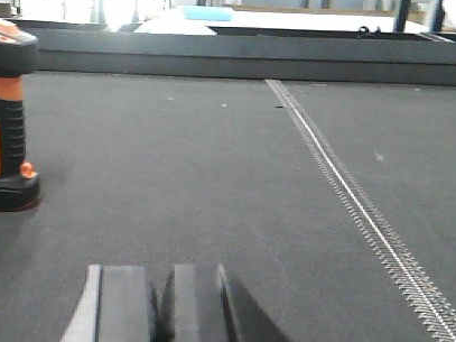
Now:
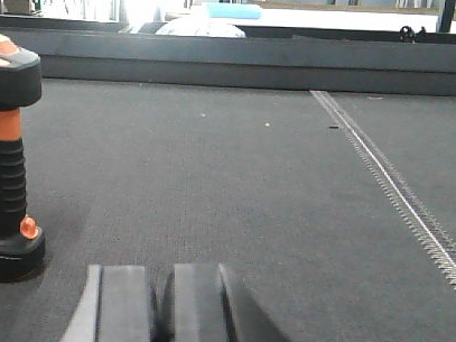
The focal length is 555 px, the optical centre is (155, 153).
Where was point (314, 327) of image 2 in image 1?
[239, 235]
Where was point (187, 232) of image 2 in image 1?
[150, 180]
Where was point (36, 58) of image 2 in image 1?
[34, 39]
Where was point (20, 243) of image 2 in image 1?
[21, 181]
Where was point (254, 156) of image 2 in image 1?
[210, 128]
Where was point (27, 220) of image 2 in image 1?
[26, 164]
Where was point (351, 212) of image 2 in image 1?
[282, 166]
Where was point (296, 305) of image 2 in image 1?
[228, 222]
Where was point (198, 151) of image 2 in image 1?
[164, 126]
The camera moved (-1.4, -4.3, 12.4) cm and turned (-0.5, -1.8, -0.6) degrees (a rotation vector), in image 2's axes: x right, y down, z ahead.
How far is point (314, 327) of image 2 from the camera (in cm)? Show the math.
Match in image 1: (239, 235)
Lens distortion: small
With the camera's turn undone = (239, 235) rotated by (0.5, 1.8, 0.6) degrees = (256, 231)
Shift in y = 231 − 327 = -96 px
Pixels from centre = 231 − 153 = 78 px
Depth = (focal length × move down − pixels from centre × move ahead) / shift = (555 × (-4.3) − 78 × 12.4) / (-96) = (-2386.5 − 967.2) / (-96) = -3353.7 / (-96) = 34.9 cm
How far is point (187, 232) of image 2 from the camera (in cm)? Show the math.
Match in image 1: (150, 180)
Lens distortion: small
With the camera's turn undone = (150, 180) rotated by (0.5, 1.8, 0.6) degrees = (167, 175)
Shift in y = 175 − 232 = -57 px
Pixels from centre = 175 − 153 = 22 px
Depth = (focal length × move down − pixels from centre × move ahead) / shift = (555 × (-4.3) − 22 × 12.4) / (-57) = (-2386.5 − 272.8) / (-57) = -2659.3 / (-57) = 46.7 cm
